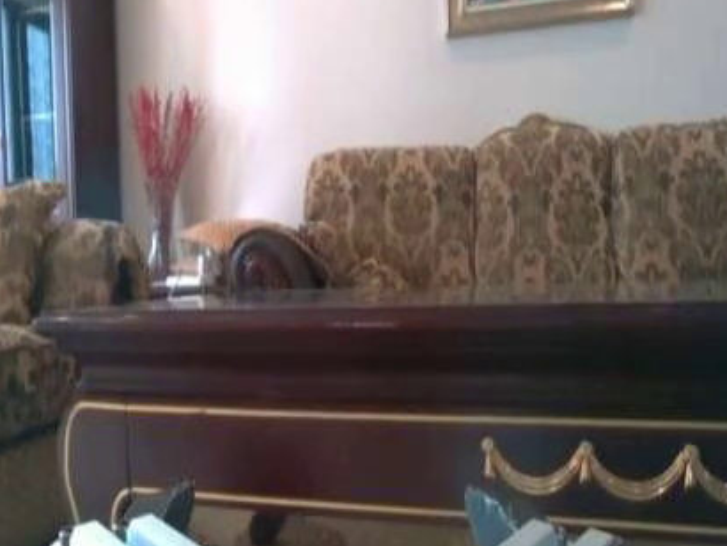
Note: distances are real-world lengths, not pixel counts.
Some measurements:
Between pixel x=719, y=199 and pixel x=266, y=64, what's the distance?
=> I'd say 204.5 centimetres.
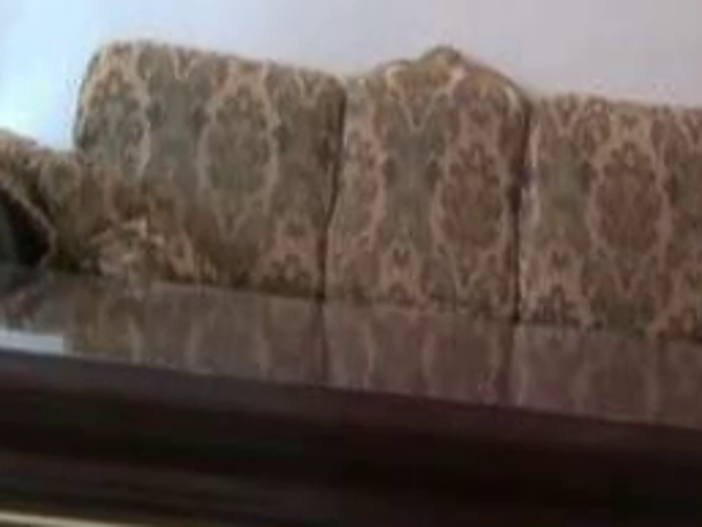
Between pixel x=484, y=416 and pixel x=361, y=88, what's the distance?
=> I'd say 197.9 centimetres.
